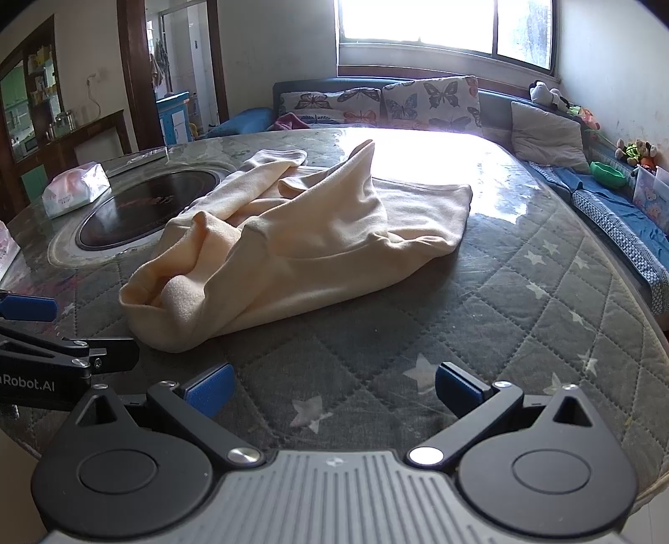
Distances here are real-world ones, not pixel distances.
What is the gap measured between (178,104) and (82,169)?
10.082 ft

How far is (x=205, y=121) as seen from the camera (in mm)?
3638

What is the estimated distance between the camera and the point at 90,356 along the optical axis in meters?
0.111

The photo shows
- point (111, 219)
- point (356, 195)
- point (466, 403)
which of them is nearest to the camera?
point (466, 403)

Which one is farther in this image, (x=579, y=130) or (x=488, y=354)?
(x=579, y=130)

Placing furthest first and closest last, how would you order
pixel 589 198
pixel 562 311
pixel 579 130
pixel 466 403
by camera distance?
pixel 579 130
pixel 589 198
pixel 562 311
pixel 466 403

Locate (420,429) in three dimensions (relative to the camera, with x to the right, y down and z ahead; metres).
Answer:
(0.044, 0.072, 0.147)

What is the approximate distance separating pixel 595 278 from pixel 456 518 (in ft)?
1.013

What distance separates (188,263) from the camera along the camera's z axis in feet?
0.665

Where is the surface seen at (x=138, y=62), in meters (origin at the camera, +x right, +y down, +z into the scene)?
(-1.527, -1.766, 1.562)

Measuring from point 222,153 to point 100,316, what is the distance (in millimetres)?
427

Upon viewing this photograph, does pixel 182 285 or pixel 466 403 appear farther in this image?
pixel 182 285

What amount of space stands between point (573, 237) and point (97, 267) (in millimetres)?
537

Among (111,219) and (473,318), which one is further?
(111,219)

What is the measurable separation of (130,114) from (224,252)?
2590 mm

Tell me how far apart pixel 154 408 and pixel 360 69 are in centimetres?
246.6

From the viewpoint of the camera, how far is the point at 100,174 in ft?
1.421

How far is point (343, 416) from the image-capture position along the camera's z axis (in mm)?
156

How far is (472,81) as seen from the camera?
146.9cm

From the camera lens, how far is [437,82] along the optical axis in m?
1.497

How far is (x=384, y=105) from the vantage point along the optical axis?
162.0 cm

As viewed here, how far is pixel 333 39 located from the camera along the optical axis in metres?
1.533

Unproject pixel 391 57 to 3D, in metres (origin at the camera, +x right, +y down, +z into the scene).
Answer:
(0.471, -1.927, 2.024)
